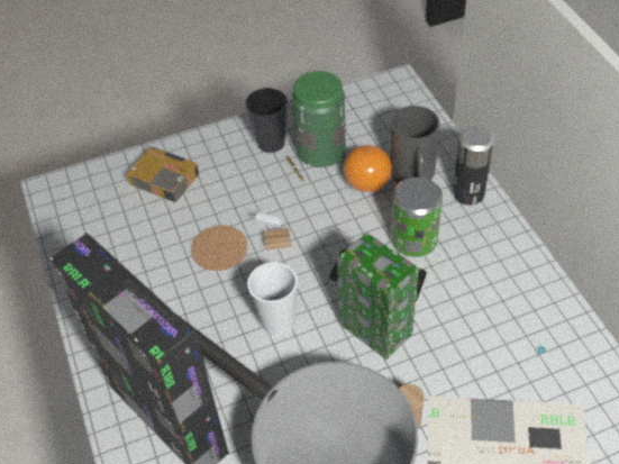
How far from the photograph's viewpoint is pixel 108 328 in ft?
3.208

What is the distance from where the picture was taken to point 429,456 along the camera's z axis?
112.3cm

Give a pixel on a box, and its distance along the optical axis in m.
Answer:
(376, 294), 1.119 m

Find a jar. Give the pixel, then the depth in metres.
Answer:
[319,118], 1.372 metres

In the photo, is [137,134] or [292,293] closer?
[292,293]

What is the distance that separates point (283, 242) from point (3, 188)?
1637 millimetres

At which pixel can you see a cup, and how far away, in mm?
[272,289], 1249 mm

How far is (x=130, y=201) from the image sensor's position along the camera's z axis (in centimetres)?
143.7

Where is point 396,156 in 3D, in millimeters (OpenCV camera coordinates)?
(140, -122, 1394)

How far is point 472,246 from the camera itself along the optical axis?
1343 millimetres

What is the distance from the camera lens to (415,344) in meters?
1.234

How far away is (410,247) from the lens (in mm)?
1313

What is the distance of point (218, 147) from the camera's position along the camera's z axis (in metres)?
1.508

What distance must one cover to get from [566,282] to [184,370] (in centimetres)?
63.6

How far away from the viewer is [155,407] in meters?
1.048

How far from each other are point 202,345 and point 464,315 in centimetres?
40.2

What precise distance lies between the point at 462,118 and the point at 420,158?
1.518 feet

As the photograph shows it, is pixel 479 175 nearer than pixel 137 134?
Yes

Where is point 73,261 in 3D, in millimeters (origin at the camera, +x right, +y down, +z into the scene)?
(-266, 33, 978)
